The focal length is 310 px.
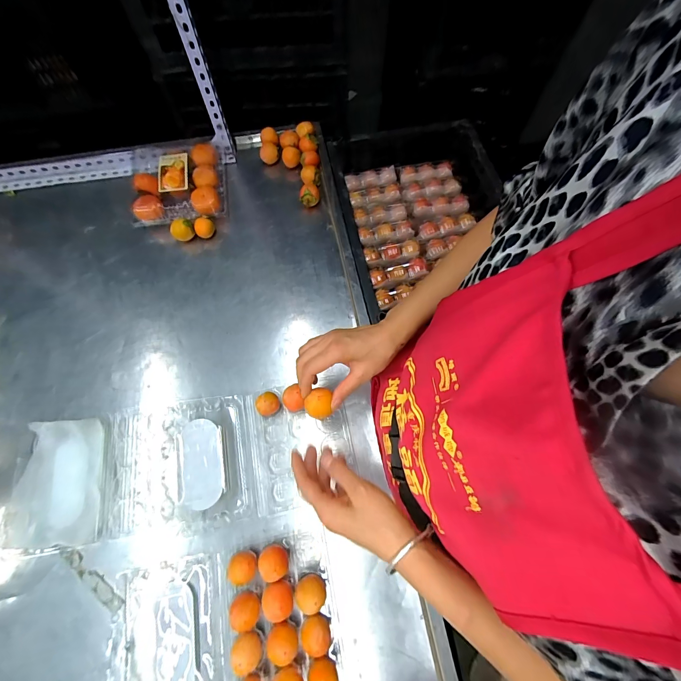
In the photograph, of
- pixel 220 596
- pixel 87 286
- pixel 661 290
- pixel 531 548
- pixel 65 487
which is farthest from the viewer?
pixel 87 286

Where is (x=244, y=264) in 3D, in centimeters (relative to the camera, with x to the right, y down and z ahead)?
(-20.2, -16.1, 66.3)

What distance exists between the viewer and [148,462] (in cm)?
53.0

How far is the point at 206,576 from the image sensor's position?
467 mm

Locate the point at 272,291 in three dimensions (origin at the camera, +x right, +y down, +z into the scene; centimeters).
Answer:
(-13.8, -9.9, 63.7)

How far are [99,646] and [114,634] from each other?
0.038 metres

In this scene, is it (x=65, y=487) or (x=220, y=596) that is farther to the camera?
(x=65, y=487)

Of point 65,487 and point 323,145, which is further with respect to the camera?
point 323,145

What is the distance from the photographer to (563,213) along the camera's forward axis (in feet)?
0.653

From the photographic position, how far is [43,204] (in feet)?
2.458

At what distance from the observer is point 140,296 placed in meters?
0.641

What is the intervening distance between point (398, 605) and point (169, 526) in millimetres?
371

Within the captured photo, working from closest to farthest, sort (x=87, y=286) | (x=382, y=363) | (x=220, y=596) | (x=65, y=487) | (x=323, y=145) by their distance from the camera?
(x=382, y=363) < (x=220, y=596) < (x=65, y=487) < (x=87, y=286) < (x=323, y=145)

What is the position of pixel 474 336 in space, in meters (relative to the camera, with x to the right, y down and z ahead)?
(0.101, -0.003, 0.236)

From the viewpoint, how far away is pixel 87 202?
744 millimetres

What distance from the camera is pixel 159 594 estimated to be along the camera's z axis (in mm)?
465

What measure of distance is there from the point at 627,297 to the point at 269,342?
53.4 centimetres

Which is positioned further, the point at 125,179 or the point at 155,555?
the point at 125,179

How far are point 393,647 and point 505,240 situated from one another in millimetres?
553

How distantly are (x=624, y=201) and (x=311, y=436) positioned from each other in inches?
19.31

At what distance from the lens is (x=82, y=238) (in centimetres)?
71.3

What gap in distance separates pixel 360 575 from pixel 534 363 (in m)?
0.480

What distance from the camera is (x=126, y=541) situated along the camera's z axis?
48.3 centimetres
